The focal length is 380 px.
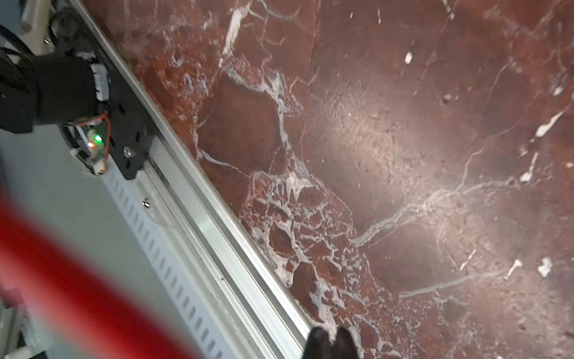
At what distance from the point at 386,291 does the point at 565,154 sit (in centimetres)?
12.5

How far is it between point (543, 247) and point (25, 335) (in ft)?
2.69

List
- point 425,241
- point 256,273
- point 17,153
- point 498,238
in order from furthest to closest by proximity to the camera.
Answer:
point 17,153
point 256,273
point 425,241
point 498,238

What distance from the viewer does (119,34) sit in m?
0.38

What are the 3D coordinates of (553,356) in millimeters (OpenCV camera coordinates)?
(130, 79, 182)

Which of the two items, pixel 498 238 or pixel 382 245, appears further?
pixel 382 245

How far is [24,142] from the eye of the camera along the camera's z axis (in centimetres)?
59.2

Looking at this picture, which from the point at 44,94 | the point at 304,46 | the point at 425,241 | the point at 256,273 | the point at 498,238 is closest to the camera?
the point at 498,238

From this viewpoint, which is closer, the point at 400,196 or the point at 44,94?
the point at 400,196

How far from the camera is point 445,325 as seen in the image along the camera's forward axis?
0.707 feet

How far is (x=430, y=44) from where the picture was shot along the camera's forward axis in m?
0.19

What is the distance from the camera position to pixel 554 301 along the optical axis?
17.5 centimetres

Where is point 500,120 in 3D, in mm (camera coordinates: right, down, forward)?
(105, -27, 173)

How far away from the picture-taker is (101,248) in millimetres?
482

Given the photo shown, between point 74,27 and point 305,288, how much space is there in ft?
1.18

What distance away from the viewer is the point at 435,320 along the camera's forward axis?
219 mm

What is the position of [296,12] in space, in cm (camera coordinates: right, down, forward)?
(0.7, -10.3, 23.8)

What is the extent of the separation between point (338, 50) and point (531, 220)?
136 millimetres

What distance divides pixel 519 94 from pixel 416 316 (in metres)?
0.13

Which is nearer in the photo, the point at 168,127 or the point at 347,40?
the point at 347,40

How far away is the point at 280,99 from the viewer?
0.860ft

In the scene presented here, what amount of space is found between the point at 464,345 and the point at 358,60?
0.528 feet

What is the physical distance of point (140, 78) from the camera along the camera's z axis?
373 mm
